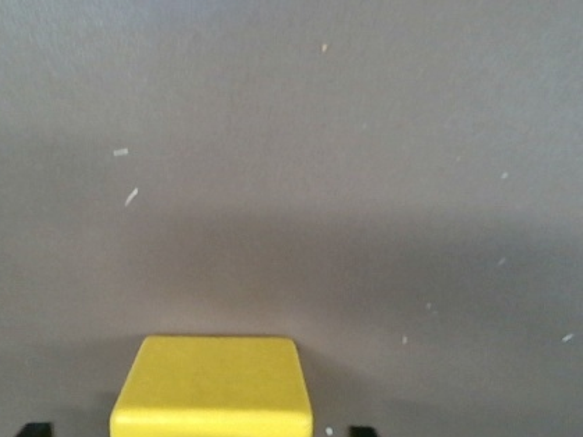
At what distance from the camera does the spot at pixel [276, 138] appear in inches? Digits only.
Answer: 6
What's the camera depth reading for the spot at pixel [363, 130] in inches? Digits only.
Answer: 6
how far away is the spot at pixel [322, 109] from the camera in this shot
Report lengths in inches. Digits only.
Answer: 6
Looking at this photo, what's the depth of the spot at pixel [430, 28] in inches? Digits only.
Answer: 6
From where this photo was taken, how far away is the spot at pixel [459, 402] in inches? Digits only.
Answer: 7
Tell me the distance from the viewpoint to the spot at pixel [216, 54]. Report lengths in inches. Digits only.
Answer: 6
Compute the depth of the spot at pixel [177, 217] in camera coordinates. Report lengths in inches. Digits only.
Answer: 7
